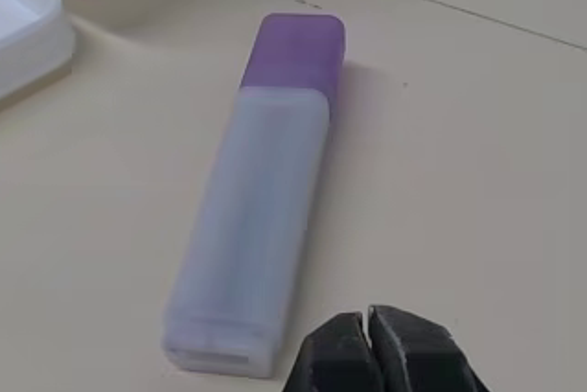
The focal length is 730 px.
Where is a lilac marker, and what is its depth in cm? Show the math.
Location: (256, 203)
Edge pixels: (208, 180), (312, 205)
Apparent size = √((312 − 208)² + (205 − 180)²) = 107 px
Physical size ≈ 2.7 cm
Distance = focal length × physical size ÷ apparent size = 730 × 2.7 ÷ 107 = 18.4 cm
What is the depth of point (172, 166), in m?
0.19
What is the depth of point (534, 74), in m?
0.22
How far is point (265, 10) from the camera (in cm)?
24.4
